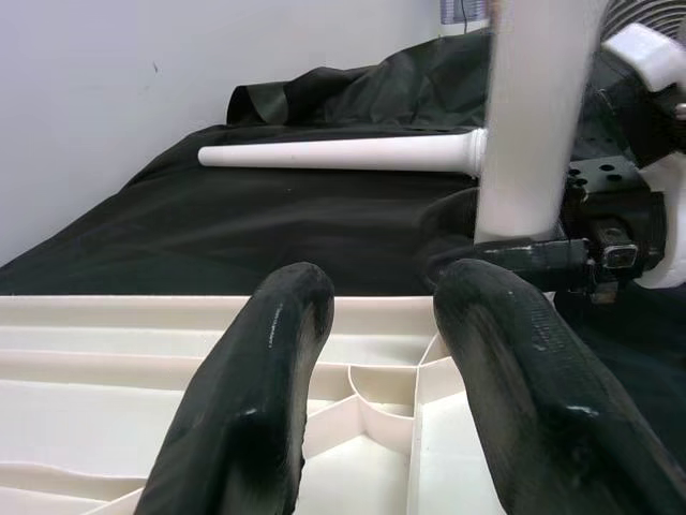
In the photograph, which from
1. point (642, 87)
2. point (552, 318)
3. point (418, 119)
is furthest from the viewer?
point (418, 119)

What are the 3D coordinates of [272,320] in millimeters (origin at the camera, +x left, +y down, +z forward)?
(12, 10, 72)

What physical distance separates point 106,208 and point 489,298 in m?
0.734

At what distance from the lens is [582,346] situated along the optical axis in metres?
0.065

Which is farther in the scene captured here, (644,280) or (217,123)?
(217,123)

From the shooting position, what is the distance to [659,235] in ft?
0.618

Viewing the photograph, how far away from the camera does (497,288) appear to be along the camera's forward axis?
75 millimetres

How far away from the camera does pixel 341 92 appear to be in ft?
2.883

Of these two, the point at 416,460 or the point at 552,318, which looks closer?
the point at 552,318

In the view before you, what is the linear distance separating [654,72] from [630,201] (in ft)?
0.170

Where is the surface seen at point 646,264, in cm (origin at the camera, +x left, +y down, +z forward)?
(-13.2, 0.3, 19.4)

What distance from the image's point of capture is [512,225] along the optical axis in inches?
7.77

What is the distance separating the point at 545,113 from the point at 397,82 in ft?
2.394

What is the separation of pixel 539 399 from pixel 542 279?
0.152 metres

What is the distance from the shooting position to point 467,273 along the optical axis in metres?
0.085

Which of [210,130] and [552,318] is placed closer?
[552,318]

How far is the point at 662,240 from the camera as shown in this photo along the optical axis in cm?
18.9

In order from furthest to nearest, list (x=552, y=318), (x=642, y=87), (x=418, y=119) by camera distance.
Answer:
(x=418, y=119) > (x=642, y=87) > (x=552, y=318)

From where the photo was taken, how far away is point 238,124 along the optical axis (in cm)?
92.9

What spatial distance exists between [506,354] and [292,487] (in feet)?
0.125

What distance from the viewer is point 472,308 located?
7.8 centimetres

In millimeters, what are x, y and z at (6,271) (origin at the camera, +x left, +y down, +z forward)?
(427, 17, 547)

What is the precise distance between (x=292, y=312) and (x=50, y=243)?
2.145 ft
